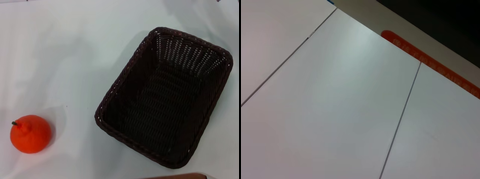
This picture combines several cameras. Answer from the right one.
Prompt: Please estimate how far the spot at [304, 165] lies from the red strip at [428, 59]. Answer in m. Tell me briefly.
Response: Best guess: 1.849 m.

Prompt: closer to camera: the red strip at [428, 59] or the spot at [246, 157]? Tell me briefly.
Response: the spot at [246, 157]

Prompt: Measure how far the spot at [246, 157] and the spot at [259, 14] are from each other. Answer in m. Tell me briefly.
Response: Just about 0.447 m.

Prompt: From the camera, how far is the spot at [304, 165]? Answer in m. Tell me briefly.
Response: 0.532 m from the camera.

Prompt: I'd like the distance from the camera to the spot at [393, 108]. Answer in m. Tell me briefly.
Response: The camera is 0.718 m from the spot at [393, 108].

